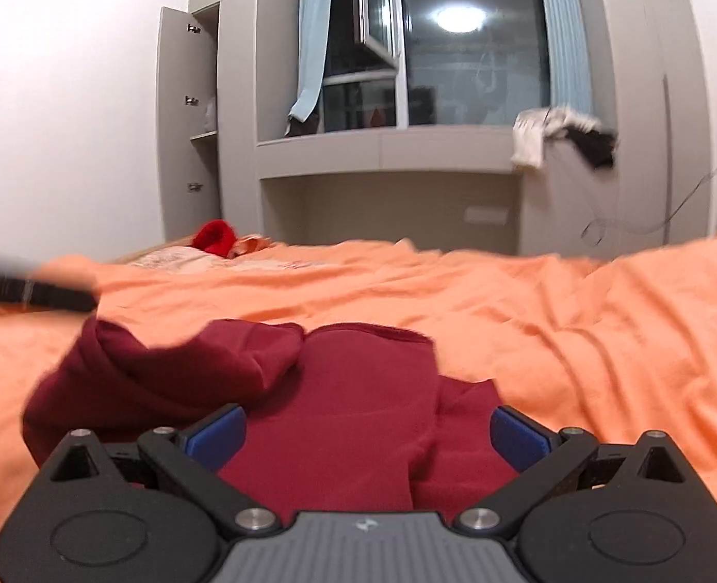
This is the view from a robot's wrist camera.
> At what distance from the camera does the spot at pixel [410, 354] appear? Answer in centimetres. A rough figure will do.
32
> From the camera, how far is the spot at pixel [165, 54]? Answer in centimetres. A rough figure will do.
178
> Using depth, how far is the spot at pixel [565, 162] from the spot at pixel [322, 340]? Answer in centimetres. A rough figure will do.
160
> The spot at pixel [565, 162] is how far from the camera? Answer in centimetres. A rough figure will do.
146
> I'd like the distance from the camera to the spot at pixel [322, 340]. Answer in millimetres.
333
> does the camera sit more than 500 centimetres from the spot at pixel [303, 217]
nope
